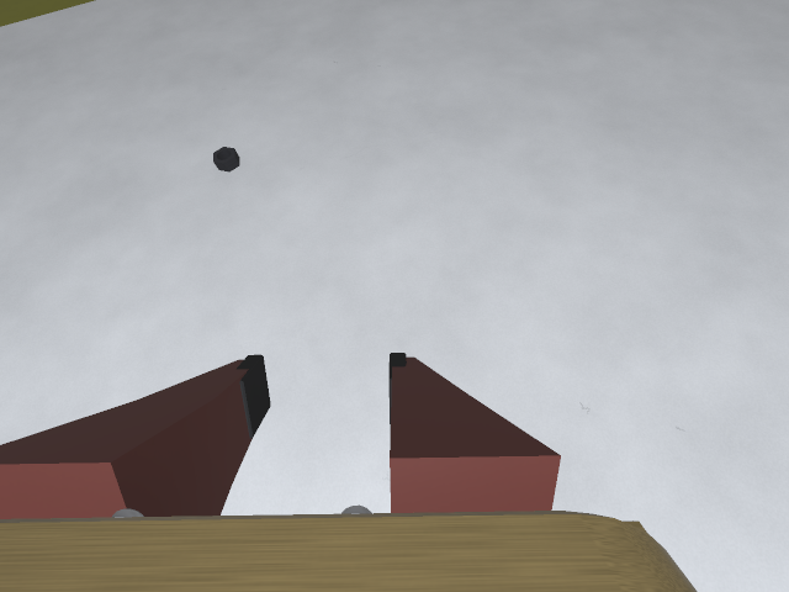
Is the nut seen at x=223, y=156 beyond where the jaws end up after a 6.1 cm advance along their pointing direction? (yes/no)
Yes.
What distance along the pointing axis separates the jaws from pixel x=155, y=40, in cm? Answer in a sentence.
Ignoring sideways offset, pixel x=155, y=40 is ahead of the fingertips along the approach axis by 22.4 cm.
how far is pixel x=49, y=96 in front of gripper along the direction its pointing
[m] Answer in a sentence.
The approach-axis offset between the TCP and pixel x=49, y=96 is 0.179 m.
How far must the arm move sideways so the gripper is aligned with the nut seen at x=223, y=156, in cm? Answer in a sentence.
The lateral shift required before the jaws line up with the nut seen at x=223, y=156 is 8.0 cm left.
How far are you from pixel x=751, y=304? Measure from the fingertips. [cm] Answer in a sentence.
Distance from the claw tips to pixel x=751, y=304 is estimated at 18.3 cm.
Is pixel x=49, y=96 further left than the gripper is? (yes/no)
Yes.
